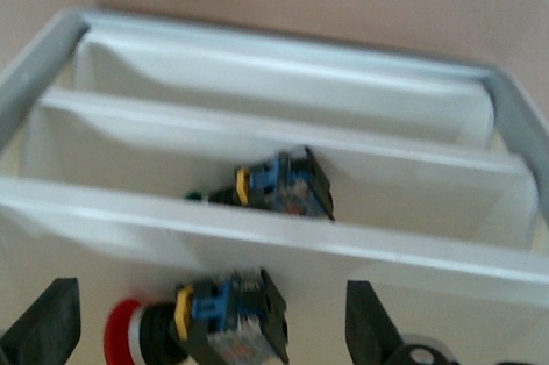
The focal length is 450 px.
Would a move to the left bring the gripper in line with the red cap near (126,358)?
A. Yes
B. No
A
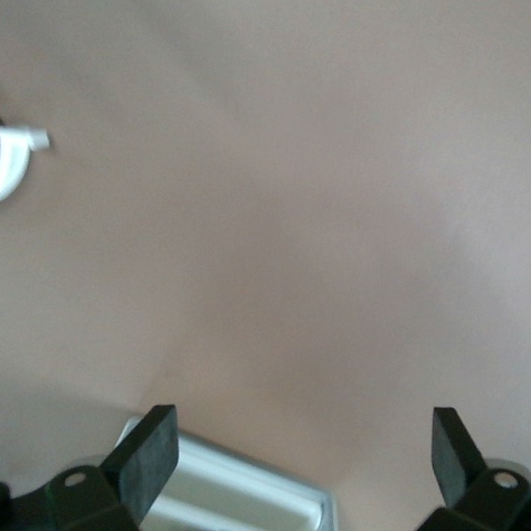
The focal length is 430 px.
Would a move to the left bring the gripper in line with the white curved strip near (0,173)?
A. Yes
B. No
A
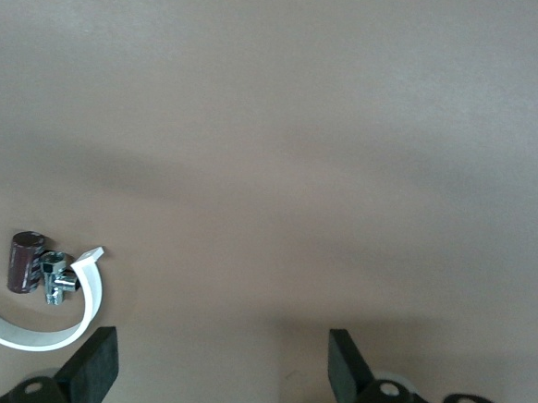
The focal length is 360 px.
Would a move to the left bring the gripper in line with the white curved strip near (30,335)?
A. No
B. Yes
B
